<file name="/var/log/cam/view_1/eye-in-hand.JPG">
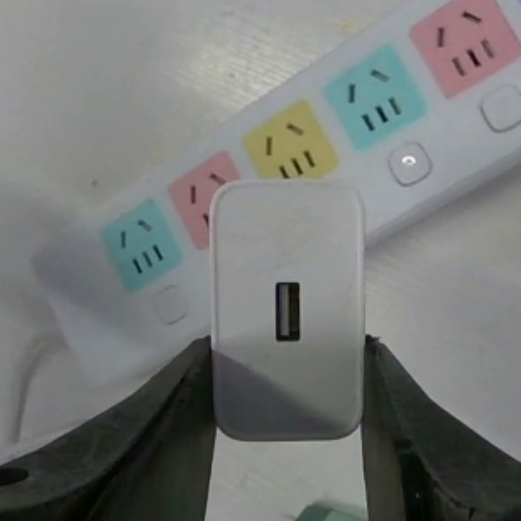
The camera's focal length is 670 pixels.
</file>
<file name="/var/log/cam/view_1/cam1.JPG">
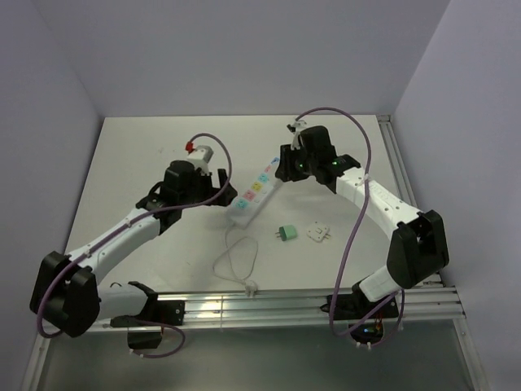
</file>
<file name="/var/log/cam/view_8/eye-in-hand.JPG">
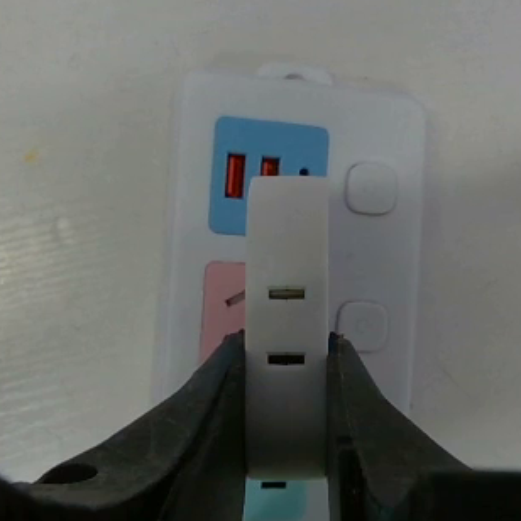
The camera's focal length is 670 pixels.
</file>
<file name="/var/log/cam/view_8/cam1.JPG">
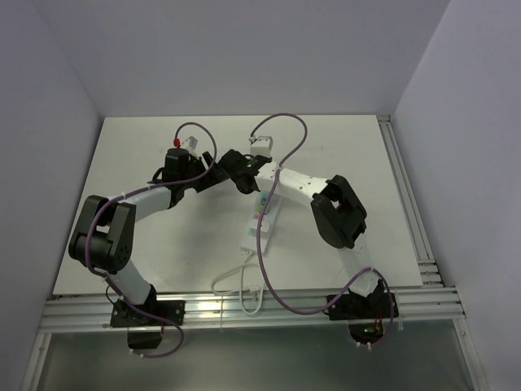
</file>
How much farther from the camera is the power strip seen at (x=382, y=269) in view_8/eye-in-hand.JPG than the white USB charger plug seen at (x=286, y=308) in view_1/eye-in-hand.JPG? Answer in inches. 2.5
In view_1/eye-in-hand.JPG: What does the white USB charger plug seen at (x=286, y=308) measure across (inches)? 1.2
